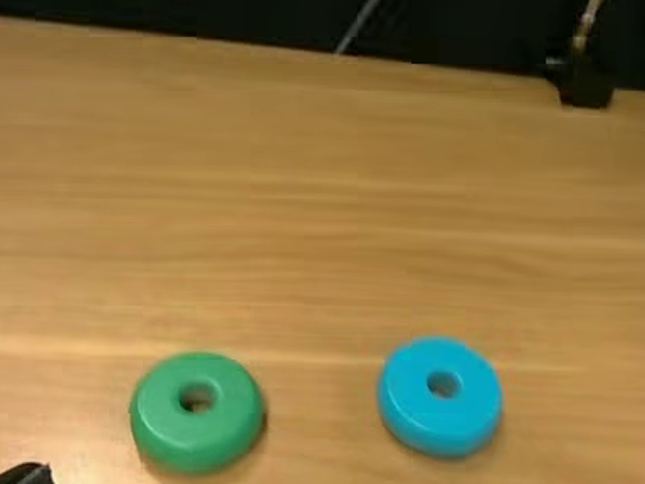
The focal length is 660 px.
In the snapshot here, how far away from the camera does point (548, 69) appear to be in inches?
23.76

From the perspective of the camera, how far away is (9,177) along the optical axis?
0.421m

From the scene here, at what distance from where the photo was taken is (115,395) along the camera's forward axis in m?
0.310

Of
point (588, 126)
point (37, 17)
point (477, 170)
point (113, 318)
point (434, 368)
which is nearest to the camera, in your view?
point (434, 368)

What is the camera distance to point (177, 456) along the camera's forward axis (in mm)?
273

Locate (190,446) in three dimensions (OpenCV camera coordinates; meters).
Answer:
(-0.055, 0.085, 0.273)

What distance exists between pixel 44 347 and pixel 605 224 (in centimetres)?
36.7

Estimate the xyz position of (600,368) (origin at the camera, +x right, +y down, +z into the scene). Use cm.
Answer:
(15.5, 7.1, 35.4)

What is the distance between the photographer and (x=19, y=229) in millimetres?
387

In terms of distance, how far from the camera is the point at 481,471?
29.8cm

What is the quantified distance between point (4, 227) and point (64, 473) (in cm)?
16.8

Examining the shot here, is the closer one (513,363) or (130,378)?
(130,378)

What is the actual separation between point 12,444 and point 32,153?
220 millimetres

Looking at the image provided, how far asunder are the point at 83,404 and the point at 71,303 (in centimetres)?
6.5

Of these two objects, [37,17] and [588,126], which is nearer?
[588,126]

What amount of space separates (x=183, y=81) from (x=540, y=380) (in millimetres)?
358

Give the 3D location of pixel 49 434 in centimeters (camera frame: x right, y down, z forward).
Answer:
(-12.0, 8.5, 29.1)

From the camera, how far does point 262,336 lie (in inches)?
13.61

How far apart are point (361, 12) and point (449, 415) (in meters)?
0.439

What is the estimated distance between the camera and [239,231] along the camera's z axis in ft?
1.335

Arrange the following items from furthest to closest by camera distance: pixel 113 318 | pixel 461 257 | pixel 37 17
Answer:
1. pixel 37 17
2. pixel 461 257
3. pixel 113 318

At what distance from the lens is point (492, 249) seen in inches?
16.60
